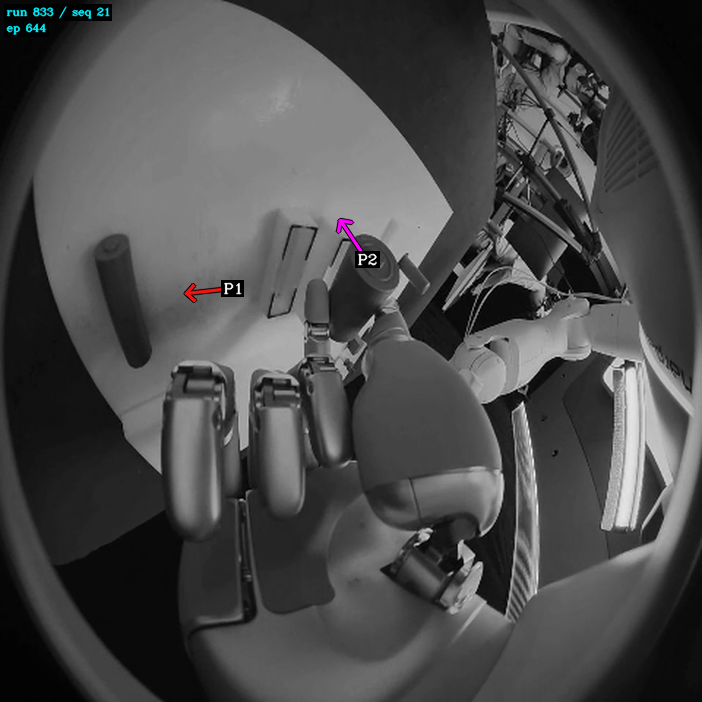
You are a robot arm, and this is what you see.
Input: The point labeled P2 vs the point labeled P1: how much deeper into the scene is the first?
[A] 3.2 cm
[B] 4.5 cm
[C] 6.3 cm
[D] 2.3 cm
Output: B
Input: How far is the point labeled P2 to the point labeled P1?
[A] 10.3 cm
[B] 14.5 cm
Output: A
